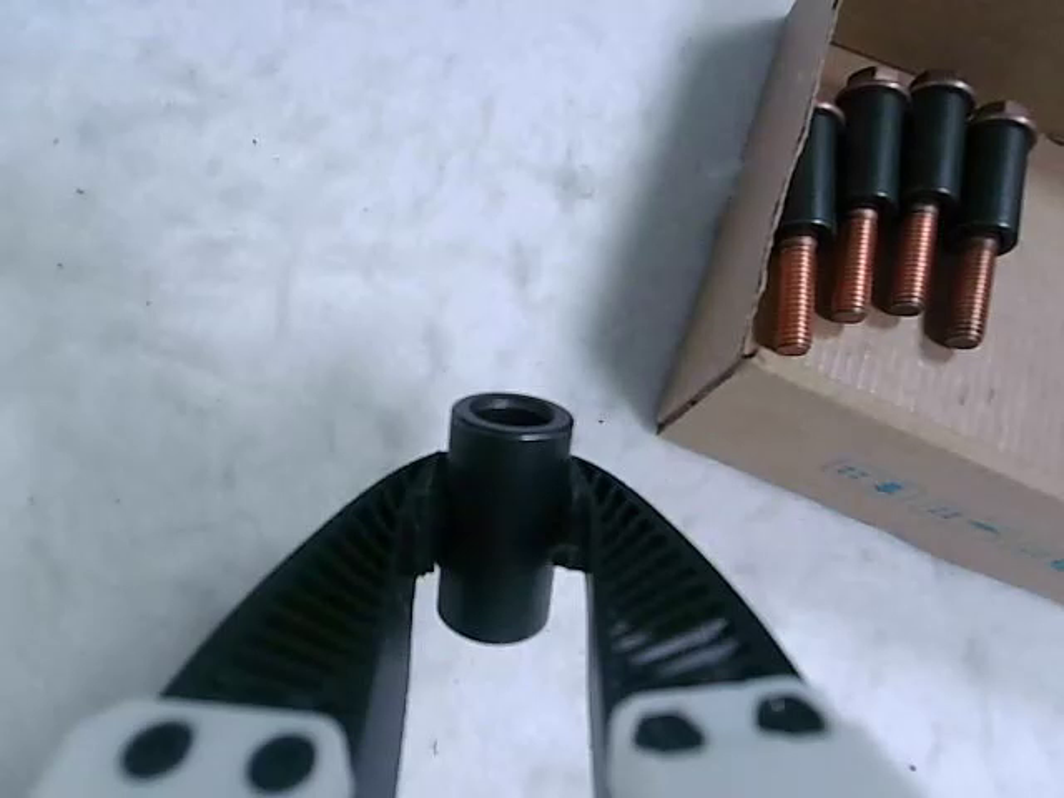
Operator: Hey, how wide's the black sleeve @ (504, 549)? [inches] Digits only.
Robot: 0.8
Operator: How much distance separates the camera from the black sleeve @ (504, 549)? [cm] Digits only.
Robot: 12.0
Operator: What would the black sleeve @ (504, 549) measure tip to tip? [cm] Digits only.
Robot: 4.2
